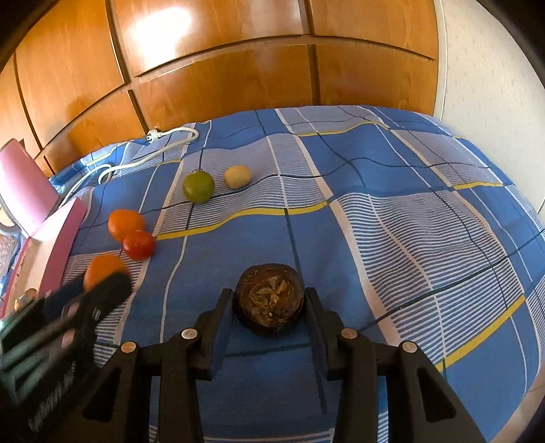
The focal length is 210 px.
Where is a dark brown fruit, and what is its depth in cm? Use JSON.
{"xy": [269, 295], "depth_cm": 10.5}
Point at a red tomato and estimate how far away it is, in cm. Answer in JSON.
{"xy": [139, 243], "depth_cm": 15.3}
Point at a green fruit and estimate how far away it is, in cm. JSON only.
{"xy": [197, 186], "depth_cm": 19.1}
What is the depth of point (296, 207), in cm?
17.6
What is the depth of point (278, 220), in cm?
16.9
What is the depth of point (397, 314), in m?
0.101
